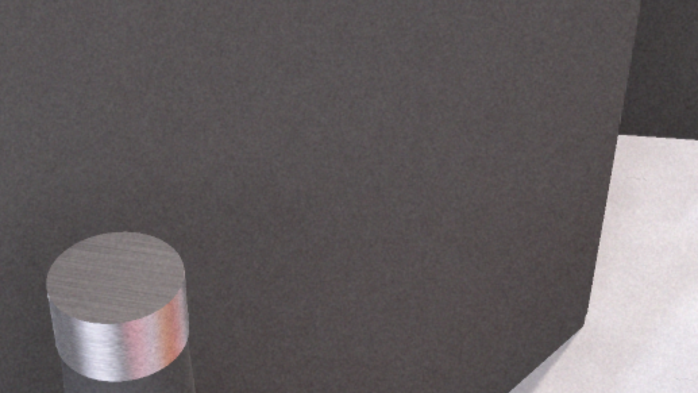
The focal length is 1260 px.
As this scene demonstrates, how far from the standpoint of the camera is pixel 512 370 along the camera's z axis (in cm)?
55.6

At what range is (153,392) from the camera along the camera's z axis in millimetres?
278

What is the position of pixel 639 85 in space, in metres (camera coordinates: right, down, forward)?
(0.197, -0.076, 0.874)

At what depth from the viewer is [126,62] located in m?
0.294

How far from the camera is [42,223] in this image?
29.6cm

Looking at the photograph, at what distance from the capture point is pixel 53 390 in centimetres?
32.6

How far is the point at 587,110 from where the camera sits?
0.499 metres

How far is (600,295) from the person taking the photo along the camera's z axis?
2.017ft

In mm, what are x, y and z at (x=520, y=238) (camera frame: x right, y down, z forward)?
(67, 16, 503)

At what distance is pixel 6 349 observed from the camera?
305 millimetres

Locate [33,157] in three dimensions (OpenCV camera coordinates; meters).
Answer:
(-0.072, -0.009, 0.284)

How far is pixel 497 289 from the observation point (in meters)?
0.508
